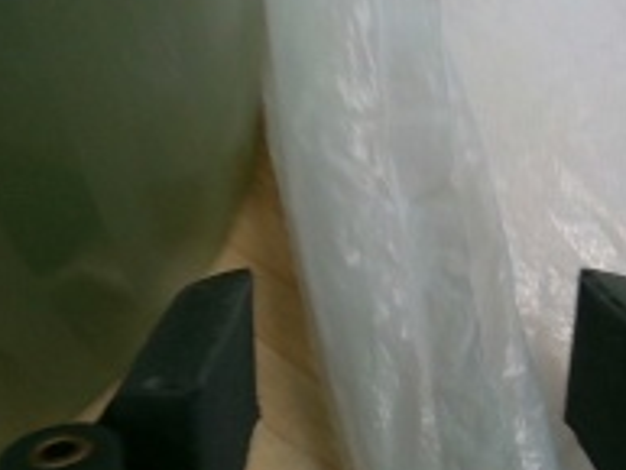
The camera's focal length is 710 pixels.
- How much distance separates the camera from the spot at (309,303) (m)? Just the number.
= 0.102
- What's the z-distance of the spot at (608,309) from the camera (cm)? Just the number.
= 8.3
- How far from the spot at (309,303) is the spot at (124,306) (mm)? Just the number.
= 26
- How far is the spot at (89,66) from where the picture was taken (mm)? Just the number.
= 75
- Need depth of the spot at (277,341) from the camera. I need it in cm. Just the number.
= 10.6
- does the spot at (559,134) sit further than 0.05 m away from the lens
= yes
